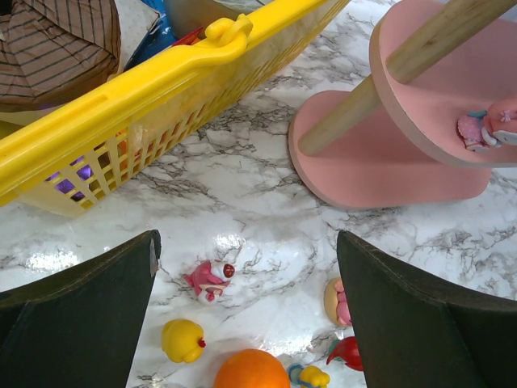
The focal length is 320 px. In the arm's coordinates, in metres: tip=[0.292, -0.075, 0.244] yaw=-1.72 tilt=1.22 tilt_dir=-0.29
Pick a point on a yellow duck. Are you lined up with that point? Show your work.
Yellow duck: pixel (182, 335)
Spot straight below the gripper: (181, 275)
Error right in the picture ≈ -0.002 m
Error up in the picture ≈ -0.058 m
Picture right, in the arm's axes = (cos(yaw), sin(yaw)) = (cos(-1.72), sin(-1.72)) = (-0.149, -0.989)
Picture up, in the arm's axes = (-sin(yaw), cos(yaw)) = (0.989, -0.149)
Move = error right * picture right + error up * picture up = -0.002 * (-0.149, -0.989) + (-0.058) * (0.989, -0.149) = (-0.057, 0.011) m
New position = tip + move = (0.292, -0.075) + (-0.057, 0.011) = (0.235, -0.064) m
Length of the move = sqrt((-0.057)^2 + 0.011^2) = 0.058 m
Lined up (within 0.02 m)? 0.058 >= 0.02, so no
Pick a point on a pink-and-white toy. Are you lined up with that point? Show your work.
Pink-and-white toy: pixel (212, 275)
Spot straight below the gripper: (181, 275)
Error right in the picture ≈ 0.023 m
Error up in the picture ≈ -0.004 m
Picture right, in the arm's axes = (cos(yaw), sin(yaw)) = (cos(-1.72), sin(-1.72)) = (-0.149, -0.989)
Picture up, in the arm's axes = (-sin(yaw), cos(yaw)) = (0.989, -0.149)
Move = error right * picture right + error up * picture up = 0.023 * (-0.149, -0.989) + (-0.004) * (0.989, -0.149) = (-0.007, -0.022) m
New position = tip + move = (0.292, -0.075) + (-0.007, -0.022) = (0.285, -0.097) m
Length of the move = sqrt((-0.007)^2 + (-0.022)^2) = 0.023 m
Lined up (within 0.02 m)? 0.023 >= 0.02, so no
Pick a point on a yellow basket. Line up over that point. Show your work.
Yellow basket: pixel (128, 121)
Spot straight below the gripper: (181, 275)
Error right in the picture ≈ -0.059 m
Error up in the picture ≈ 0.052 m
Picture right, in the arm's axes = (cos(yaw), sin(yaw)) = (cos(-1.72), sin(-1.72)) = (-0.149, -0.989)
Picture up, in the arm's axes = (-sin(yaw), cos(yaw)) = (0.989, -0.149)
Move = error right * picture right + error up * picture up = -0.059 * (-0.149, -0.989) + 0.052 * (0.989, -0.149) = (0.060, 0.051) m
New position = tip + move = (0.292, -0.075) + (0.060, 0.051) = (0.352, -0.024) m
Length of the move = sqrt(0.060^2 + 0.051^2) = 0.079 m
Lined up before the move (within 0.02 m)? 0.079 >= 0.02, so no
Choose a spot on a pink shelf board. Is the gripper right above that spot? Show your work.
Pink shelf board: pixel (477, 76)
Spot straight below the gripper: (181, 275)
Error right in the picture ≈ 0.251 m
Error up in the picture ≈ 0.185 m
Picture right, in the arm's axes = (cos(yaw), sin(yaw)) = (cos(-1.72), sin(-1.72)) = (-0.149, -0.989)
Picture up, in the arm's axes = (-sin(yaw), cos(yaw)) = (0.989, -0.149)
Move = error right * picture right + error up * picture up = 0.251 * (-0.149, -0.989) + 0.185 * (0.989, -0.149) = (0.146, -0.276) m
New position = tip + move = (0.292, -0.075) + (0.146, -0.276) = (0.438, -0.351) m
Length of the move = sqrt(0.146^2 + (-0.276)^2) = 0.312 m
Lined up (within 0.02 m)? 0.312 >= 0.02, so no
